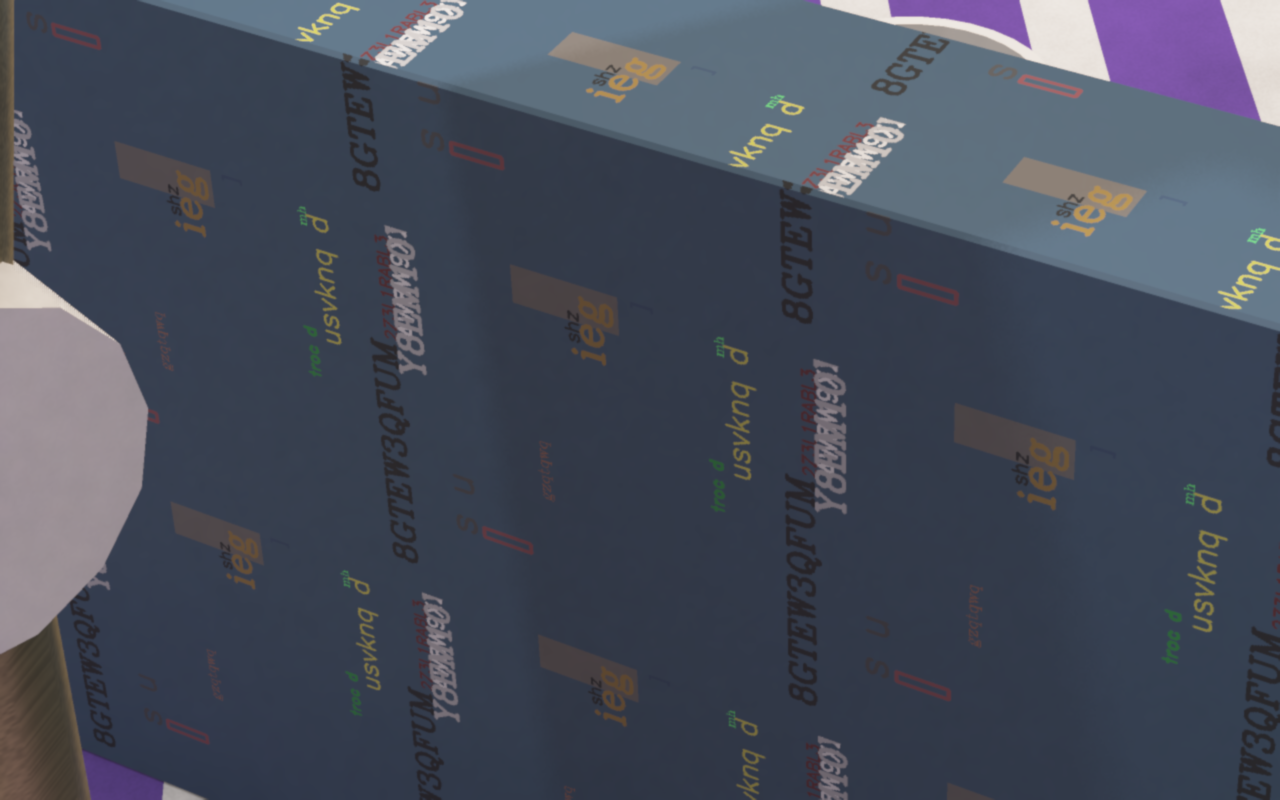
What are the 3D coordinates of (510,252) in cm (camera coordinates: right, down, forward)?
(-2.2, -2.5, 59.9)

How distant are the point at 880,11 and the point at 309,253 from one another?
0.381 meters

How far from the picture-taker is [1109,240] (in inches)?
21.35

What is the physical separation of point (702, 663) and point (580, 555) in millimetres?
29

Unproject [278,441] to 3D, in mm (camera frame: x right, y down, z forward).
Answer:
(-68, 8, 659)

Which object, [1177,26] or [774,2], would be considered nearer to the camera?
[774,2]

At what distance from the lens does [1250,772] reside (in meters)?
0.577

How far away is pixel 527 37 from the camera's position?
595mm

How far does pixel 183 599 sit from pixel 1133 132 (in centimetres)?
23.4

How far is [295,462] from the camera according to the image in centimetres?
66.0

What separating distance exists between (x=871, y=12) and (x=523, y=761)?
1.178ft

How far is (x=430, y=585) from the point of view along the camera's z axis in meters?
0.660

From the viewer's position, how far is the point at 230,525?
68.1 cm

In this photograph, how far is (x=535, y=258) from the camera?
0.597 meters

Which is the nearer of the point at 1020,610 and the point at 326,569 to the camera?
the point at 1020,610

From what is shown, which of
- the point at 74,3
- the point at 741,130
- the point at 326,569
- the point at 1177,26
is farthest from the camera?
the point at 1177,26

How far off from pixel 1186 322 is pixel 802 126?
0.248ft

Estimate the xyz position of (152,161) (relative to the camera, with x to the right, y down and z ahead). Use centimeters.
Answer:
(-8.8, -4.3, 63.3)

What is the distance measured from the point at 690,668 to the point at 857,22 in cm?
12.2

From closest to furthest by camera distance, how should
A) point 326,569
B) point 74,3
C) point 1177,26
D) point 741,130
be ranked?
point 741,130 < point 74,3 < point 326,569 < point 1177,26

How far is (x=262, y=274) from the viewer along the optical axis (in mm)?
635

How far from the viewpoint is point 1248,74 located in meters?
0.944

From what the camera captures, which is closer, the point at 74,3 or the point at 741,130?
the point at 741,130
